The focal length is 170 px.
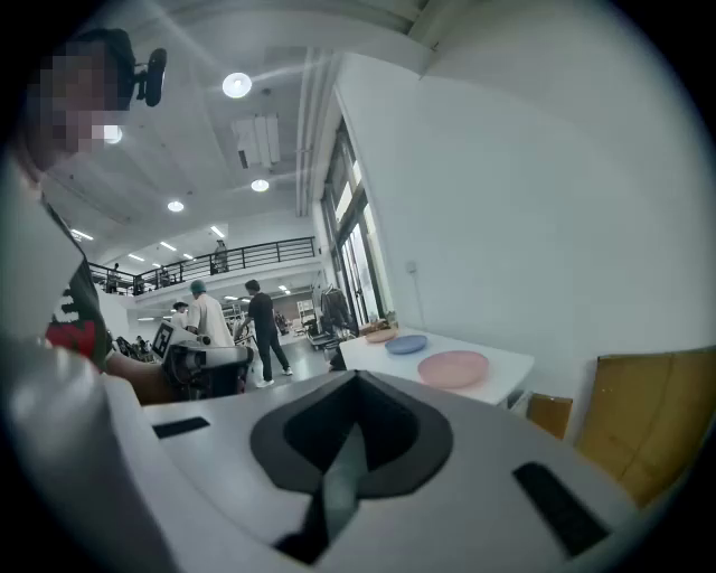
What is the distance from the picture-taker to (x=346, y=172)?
9.791 ft

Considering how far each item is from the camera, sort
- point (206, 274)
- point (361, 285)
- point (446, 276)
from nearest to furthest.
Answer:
point (446, 276)
point (361, 285)
point (206, 274)

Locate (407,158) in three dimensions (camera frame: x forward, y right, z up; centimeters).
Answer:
(103.0, 35.0, 91.9)

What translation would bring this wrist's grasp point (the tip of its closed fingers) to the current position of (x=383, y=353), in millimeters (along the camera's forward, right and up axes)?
(834, 146, -343)

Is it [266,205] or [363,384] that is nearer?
[363,384]

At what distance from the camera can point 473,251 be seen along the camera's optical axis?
0.76 m

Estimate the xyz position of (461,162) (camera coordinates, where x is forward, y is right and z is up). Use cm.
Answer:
(67.9, 52.6, 63.2)

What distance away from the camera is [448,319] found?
1003mm

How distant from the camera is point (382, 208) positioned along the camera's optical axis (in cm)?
151.1

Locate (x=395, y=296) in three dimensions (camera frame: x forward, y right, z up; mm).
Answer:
(1577, 343, -102)

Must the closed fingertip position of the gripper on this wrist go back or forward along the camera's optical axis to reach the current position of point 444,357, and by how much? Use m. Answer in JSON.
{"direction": "forward", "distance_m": 0.499}

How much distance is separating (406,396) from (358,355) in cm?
98.8

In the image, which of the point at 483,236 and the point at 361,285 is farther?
the point at 361,285

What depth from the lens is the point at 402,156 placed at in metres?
1.07

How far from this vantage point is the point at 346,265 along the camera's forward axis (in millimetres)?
4154

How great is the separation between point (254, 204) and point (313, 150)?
2755 millimetres

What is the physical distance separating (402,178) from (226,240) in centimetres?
562.1

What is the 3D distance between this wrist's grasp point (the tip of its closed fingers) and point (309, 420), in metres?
0.05

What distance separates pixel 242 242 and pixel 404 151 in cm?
549.2

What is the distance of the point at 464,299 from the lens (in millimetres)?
861

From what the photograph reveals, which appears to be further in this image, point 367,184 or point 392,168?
point 367,184

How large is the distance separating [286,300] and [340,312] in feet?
8.23

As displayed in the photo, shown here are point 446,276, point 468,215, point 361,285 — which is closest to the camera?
point 468,215

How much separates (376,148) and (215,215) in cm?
544.0

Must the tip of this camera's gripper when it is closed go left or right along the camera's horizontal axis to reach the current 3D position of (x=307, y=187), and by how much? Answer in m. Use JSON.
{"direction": "left", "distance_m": 1.561}

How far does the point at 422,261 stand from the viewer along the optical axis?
3.773ft

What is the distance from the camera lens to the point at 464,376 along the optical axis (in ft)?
1.56
